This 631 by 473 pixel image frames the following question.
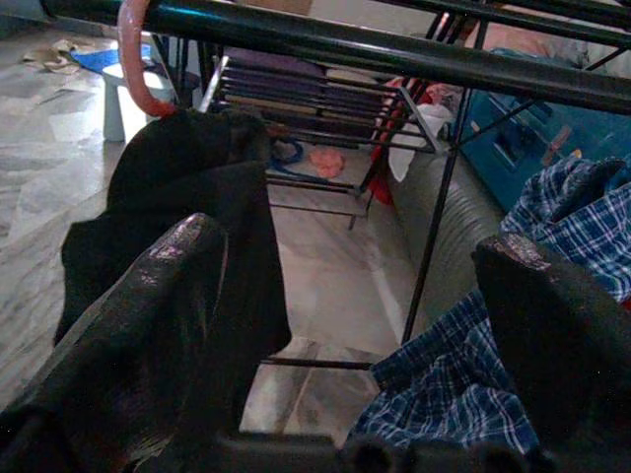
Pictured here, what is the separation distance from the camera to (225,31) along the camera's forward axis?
6.79 inches

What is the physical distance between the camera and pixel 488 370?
0.866ft

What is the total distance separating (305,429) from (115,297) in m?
0.820

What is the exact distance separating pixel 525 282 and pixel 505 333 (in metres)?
0.015

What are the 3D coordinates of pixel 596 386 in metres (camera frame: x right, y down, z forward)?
(0.044, 0.024, 0.063)

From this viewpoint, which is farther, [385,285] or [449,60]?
[385,285]

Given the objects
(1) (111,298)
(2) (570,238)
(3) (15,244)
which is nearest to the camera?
(1) (111,298)

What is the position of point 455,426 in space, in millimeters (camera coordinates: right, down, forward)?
(90, 125, 255)

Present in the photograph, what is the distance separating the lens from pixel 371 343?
3.171 feet

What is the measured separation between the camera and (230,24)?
6.71 inches

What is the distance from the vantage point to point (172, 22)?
17.0cm

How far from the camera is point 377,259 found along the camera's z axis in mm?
1200

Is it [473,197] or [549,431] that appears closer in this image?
[549,431]

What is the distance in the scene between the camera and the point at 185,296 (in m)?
0.073

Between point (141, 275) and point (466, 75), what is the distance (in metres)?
0.171

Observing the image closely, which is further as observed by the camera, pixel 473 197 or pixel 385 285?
pixel 385 285

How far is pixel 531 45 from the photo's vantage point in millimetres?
910

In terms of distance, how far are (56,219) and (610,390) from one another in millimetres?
1291

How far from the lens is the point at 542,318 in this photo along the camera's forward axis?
7.5cm

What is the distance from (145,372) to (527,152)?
2.663ft

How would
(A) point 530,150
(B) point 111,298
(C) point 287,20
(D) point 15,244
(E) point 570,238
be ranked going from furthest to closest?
1. (D) point 15,244
2. (A) point 530,150
3. (E) point 570,238
4. (C) point 287,20
5. (B) point 111,298

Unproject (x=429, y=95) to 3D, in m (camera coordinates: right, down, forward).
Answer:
(0.321, -0.381, 1.125)

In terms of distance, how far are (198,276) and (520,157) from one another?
0.806m
